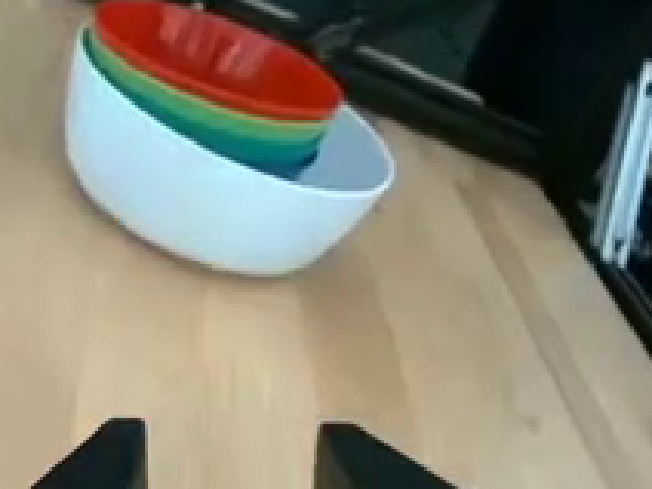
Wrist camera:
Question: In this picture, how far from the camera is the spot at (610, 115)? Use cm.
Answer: Around 79.1 cm.

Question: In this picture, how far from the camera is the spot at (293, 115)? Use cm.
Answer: Around 42.5 cm.

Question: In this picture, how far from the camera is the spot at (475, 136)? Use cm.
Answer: Around 80.2 cm.

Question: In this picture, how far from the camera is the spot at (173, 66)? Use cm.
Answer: Around 47.2 cm.

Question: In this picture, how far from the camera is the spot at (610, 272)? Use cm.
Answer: Around 70.3 cm.

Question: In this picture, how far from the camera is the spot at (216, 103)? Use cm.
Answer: Around 41.4 cm.

